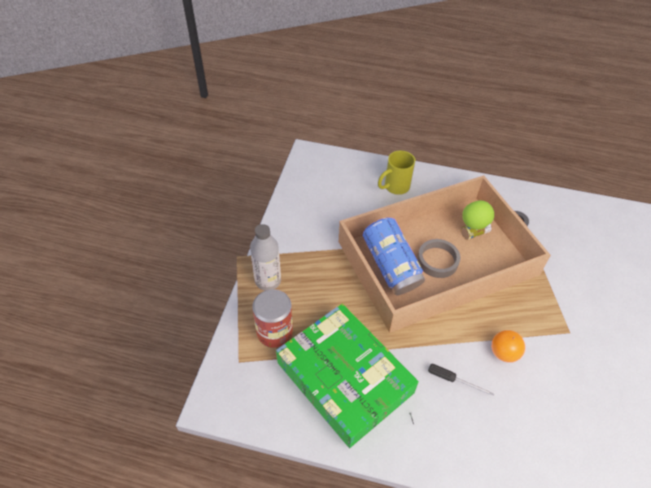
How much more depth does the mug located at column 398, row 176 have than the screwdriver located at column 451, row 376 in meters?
About 0.27 meters.
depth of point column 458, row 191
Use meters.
About 1.34 meters.
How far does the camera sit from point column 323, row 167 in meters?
About 1.46 meters.
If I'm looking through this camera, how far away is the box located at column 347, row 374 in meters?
About 1.04 meters.
